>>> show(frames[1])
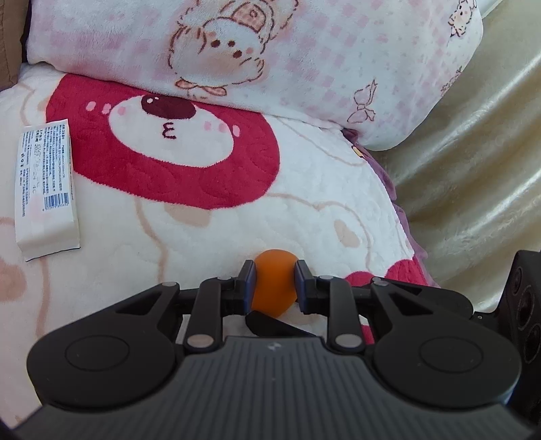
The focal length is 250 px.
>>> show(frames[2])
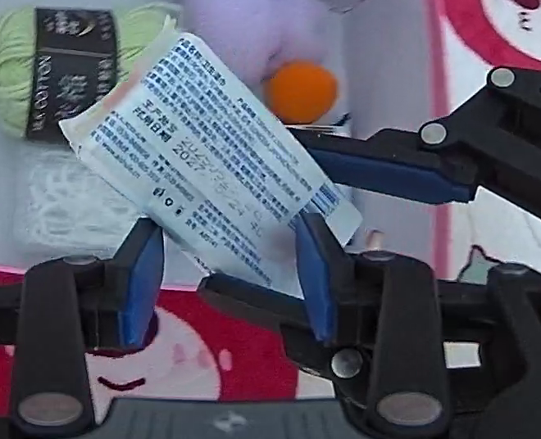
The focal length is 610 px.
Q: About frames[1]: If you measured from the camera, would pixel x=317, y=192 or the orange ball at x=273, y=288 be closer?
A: orange ball at x=273, y=288
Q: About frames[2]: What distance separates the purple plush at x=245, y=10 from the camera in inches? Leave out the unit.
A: 13.6
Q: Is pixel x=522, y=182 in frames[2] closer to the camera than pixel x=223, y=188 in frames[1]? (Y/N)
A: Y
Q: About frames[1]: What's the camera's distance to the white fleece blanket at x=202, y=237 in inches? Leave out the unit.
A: 6.5
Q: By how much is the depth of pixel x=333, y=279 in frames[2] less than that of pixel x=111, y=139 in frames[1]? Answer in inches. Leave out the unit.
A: 1.5
